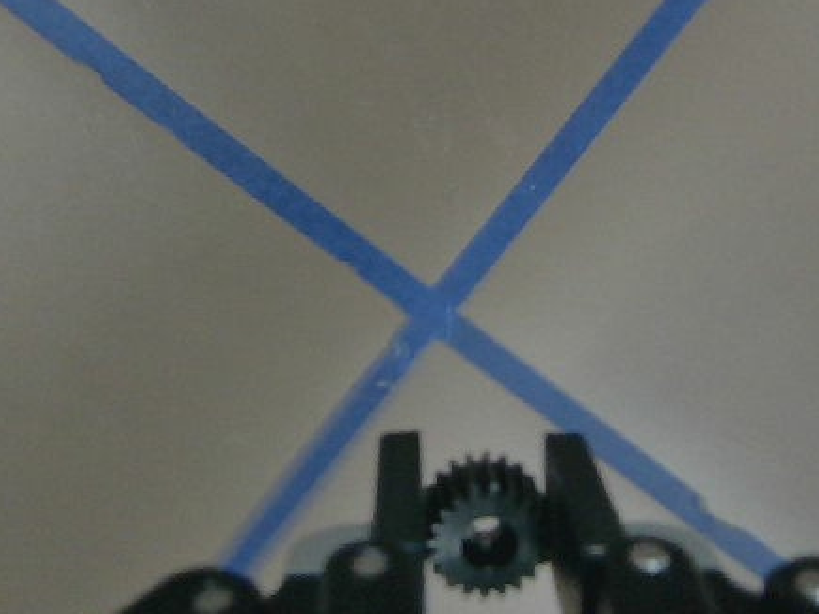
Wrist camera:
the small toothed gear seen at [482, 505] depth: 13 centimeters
